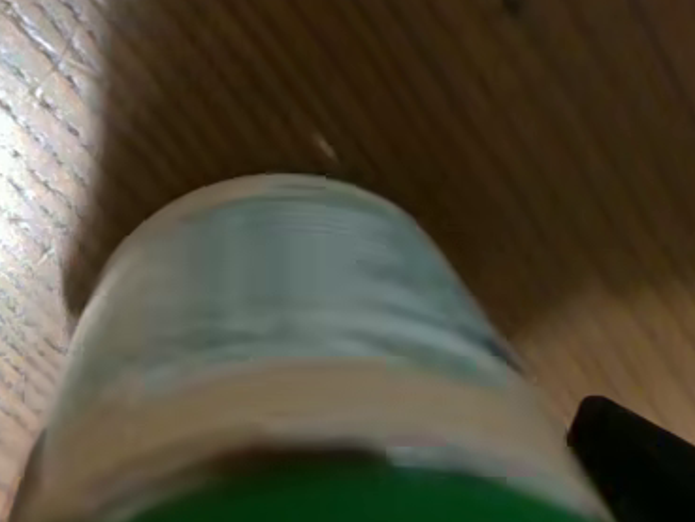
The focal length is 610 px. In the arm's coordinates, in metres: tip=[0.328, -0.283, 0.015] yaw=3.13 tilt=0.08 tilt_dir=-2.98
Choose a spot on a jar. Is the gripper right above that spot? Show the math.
Jar: pixel (294, 308)
Going straight down, the gripper lands at: (255, 336)
Gap right in the picture ≈ 0.003 m
Gap up in the picture ≈ 0.028 m
Picture right, in the arm's axes = (cos(yaw), sin(yaw)) = (cos(3.13), sin(3.13)) = (-1.000, 0.012)
Picture up, in the arm's axes = (-sin(yaw), cos(yaw)) = (-0.012, -1.000)
Move = gap right × picture right + gap up × picture up = 0.003 × (-1.000, 0.012) + 0.028 × (-0.012, -1.000) = (-0.003, -0.028) m
New position = tip + move = (0.328, -0.283) + (-0.003, -0.028) = (0.325, -0.311) m
Distance to move = √((-0.003)² + (-0.028)²) = 0.028 m
Lined up (within 0.02 m)? 0.028 ≥ 0.02, so no
